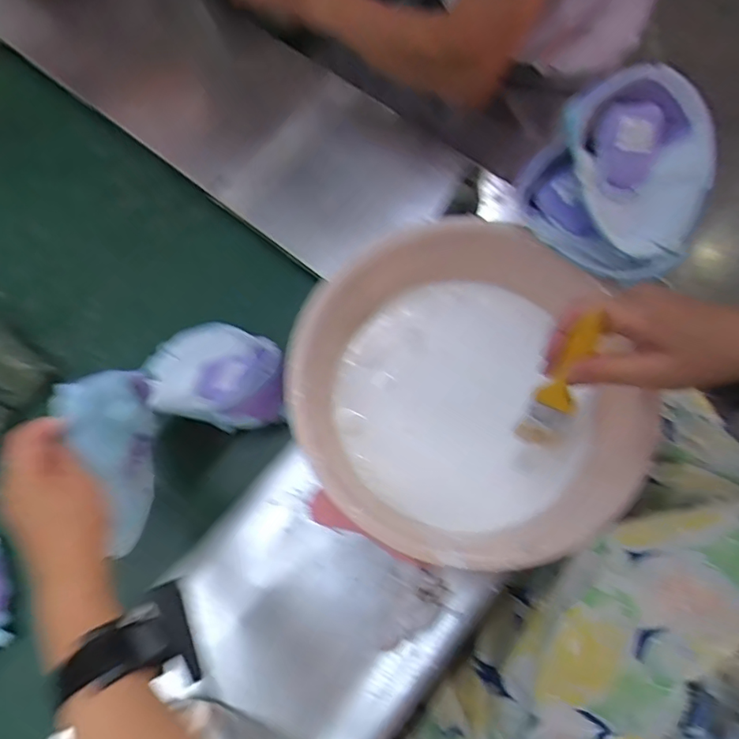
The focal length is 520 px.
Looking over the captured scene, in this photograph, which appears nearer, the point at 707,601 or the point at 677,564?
the point at 707,601

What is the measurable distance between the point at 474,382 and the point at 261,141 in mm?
448

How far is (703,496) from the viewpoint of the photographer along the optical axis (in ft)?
1.604

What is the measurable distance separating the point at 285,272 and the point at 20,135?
0.445 meters

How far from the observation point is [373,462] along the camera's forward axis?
51.2 centimetres

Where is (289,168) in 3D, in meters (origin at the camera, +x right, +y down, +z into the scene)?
(-0.107, -0.269, 0.701)

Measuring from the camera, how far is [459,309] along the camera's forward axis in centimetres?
55.7

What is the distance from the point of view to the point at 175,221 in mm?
712

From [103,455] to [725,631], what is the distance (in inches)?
17.74

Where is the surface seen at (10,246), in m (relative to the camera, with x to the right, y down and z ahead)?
(-0.482, -0.165, 0.703)

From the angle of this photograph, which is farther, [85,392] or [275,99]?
[275,99]

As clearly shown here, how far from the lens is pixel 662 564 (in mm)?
306

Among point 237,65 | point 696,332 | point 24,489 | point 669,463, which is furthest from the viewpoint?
point 237,65

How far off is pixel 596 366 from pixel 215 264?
0.514 m

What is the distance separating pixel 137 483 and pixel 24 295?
1.206ft

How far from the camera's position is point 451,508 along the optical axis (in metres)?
0.502

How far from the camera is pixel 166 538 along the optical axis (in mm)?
566

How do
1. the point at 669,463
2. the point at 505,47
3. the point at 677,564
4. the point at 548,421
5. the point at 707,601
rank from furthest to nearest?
the point at 505,47
the point at 669,463
the point at 548,421
the point at 677,564
the point at 707,601

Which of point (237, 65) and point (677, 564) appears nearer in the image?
point (677, 564)

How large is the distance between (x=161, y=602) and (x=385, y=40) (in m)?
0.635

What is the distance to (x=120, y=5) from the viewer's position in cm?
96.8

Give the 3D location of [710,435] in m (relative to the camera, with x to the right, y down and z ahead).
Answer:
(0.368, 0.071, 0.564)

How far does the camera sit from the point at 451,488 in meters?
0.511
